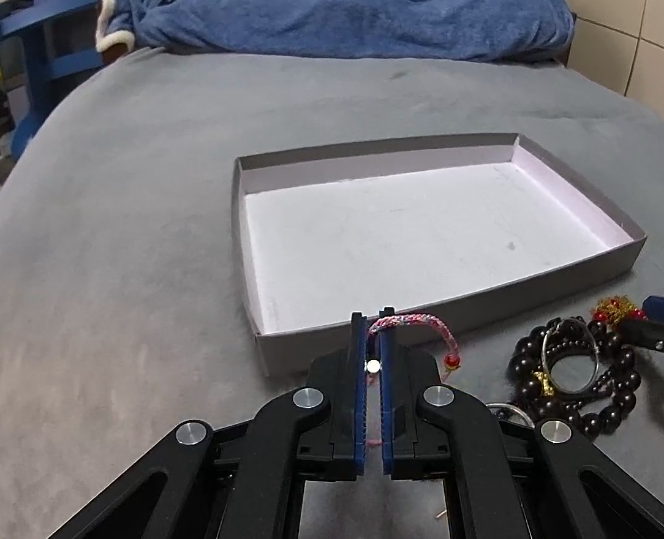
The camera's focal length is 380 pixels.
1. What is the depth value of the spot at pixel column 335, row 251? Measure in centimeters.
26.4 cm
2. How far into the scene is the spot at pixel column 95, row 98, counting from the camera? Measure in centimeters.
51.1 cm
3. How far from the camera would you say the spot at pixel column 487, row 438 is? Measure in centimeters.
6.1 cm
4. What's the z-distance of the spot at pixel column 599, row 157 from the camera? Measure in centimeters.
40.3 cm
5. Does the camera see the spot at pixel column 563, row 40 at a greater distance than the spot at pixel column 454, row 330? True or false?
true
